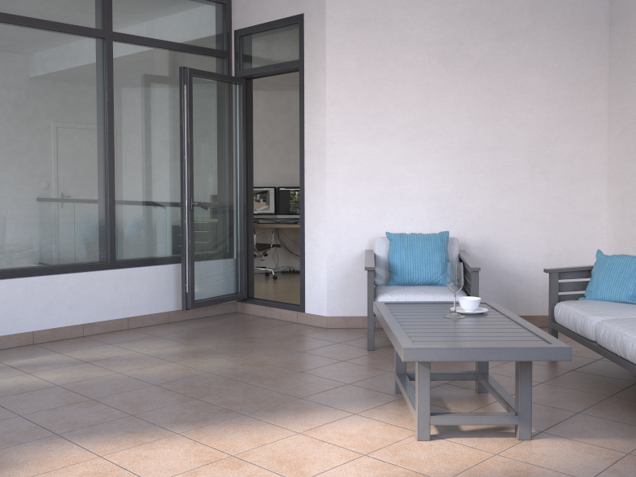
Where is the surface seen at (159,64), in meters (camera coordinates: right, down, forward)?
(-1.34, -1.48, 6.08)

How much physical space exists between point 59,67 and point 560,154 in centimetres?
401

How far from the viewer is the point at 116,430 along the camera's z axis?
3435mm

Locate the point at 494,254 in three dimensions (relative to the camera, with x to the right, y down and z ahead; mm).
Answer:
(1445, 128, 5923)

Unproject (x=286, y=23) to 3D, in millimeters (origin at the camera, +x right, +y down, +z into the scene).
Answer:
(-266, -1828, 6080)

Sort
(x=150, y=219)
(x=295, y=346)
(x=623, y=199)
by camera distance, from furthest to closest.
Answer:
(x=150, y=219)
(x=623, y=199)
(x=295, y=346)

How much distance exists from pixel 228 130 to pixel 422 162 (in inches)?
69.4

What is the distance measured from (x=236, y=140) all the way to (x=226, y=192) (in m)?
0.49

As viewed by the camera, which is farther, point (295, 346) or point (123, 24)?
point (123, 24)

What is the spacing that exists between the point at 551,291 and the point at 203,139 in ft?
10.1

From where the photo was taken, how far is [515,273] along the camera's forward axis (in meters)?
5.94

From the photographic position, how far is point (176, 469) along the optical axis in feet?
9.71

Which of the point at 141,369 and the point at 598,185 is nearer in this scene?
the point at 141,369

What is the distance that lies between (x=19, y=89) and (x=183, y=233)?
168 cm

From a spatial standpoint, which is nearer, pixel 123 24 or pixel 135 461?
pixel 135 461

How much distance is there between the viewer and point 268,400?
3.93 m

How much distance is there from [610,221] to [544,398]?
2.42 meters

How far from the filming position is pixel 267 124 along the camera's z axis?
10.6 meters

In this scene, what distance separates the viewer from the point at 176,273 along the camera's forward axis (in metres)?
6.22

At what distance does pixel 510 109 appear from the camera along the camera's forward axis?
5.85 m

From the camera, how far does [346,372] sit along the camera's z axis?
4.52 meters

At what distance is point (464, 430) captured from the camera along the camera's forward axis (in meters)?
3.44

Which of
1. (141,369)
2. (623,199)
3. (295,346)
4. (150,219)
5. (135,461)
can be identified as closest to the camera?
(135,461)
